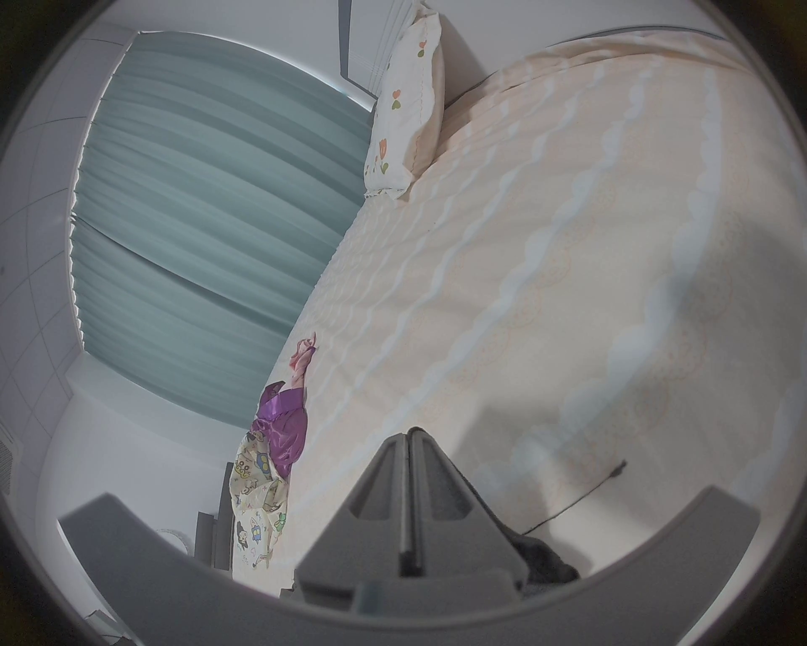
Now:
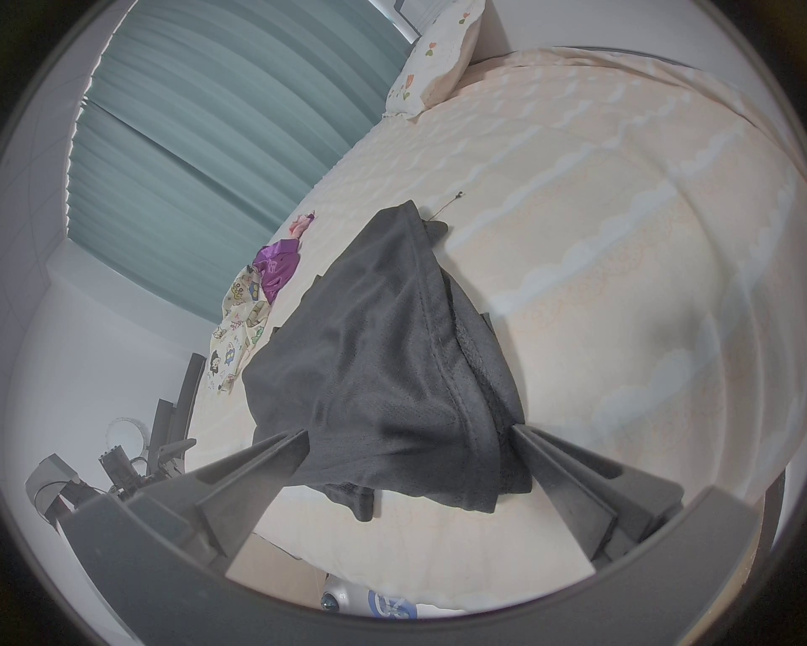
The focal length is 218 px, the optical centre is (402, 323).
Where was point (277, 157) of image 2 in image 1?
[271, 261]
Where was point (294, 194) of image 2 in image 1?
[296, 295]
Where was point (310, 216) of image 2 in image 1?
[311, 344]
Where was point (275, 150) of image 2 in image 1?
[267, 254]
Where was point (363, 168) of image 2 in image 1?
[358, 278]
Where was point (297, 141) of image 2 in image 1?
[287, 241]
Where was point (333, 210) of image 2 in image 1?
[333, 348]
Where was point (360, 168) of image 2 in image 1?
[355, 277]
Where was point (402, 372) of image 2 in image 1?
out of view
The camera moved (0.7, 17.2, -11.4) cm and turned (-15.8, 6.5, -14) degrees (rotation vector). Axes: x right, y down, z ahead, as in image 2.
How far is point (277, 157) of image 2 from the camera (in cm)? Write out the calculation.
In image 1: (271, 261)
Lens distortion: too large to triangulate
Depth by eye ≈ 112.1 cm
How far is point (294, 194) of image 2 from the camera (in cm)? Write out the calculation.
In image 1: (296, 295)
Lens distortion: too large to triangulate
Depth by eye ≈ 135.5 cm
